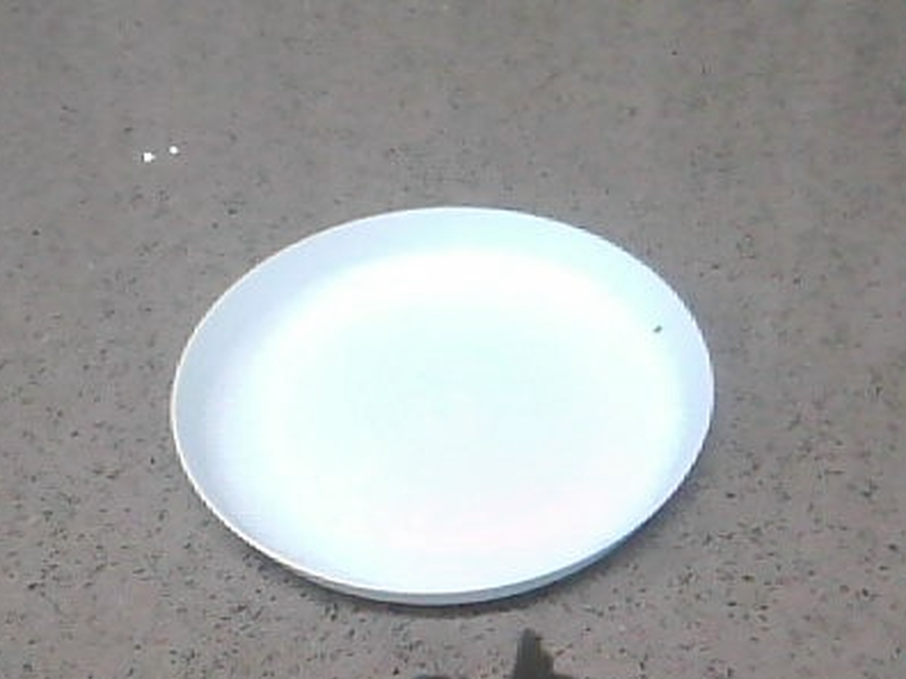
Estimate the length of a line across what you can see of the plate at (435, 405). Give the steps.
True size: about 18.2 cm
Edges: (172, 405), (710, 405)
Apparent size = 710 - 172 = 538 px
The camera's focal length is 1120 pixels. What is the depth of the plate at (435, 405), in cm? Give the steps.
Distance = focal length * true size / apparent size = 1120 * 18.2 / 538 = 37.9 cm
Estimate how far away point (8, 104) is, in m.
0.539
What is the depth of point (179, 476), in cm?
38.8
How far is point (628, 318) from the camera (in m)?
0.419
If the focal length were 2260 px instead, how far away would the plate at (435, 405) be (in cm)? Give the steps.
Distance = focal length * true size / apparent size = 2260 * 18.2 / 538 = 76.5 cm
